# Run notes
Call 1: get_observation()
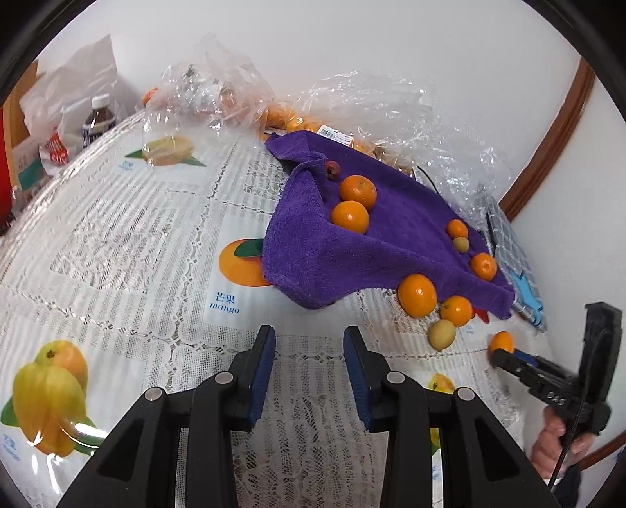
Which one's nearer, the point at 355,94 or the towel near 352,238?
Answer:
the towel near 352,238
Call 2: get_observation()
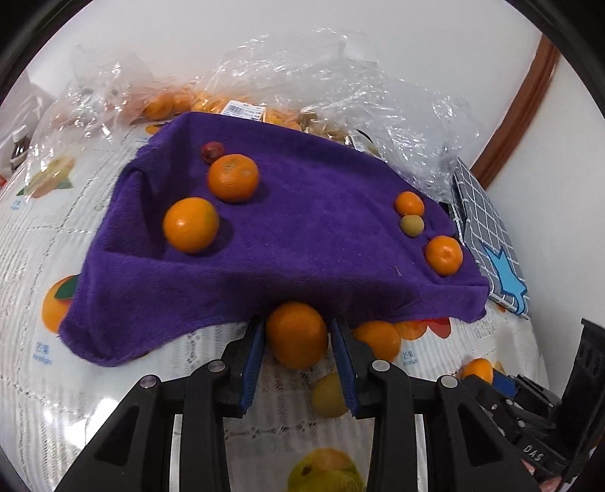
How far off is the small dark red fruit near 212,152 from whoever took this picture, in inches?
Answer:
7 in
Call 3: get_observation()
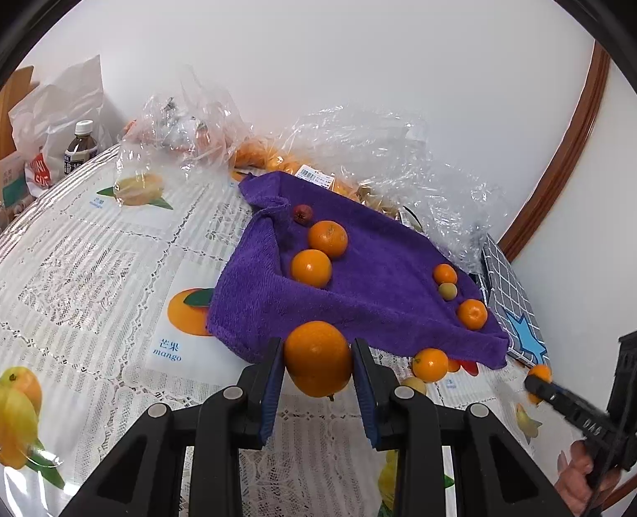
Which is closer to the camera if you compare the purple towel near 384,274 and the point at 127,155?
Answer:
the point at 127,155
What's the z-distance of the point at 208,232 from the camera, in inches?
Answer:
9 in
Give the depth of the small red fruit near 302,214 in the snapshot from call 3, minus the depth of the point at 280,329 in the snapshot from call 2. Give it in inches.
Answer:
7 in
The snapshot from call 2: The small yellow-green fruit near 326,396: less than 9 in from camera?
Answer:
yes
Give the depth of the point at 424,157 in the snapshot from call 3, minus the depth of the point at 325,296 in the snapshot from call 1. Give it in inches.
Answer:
12 in
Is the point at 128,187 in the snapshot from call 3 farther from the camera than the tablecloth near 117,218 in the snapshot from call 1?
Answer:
yes
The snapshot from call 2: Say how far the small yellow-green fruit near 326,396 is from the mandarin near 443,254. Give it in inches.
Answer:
7 in
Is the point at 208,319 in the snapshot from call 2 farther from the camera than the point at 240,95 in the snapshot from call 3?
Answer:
no
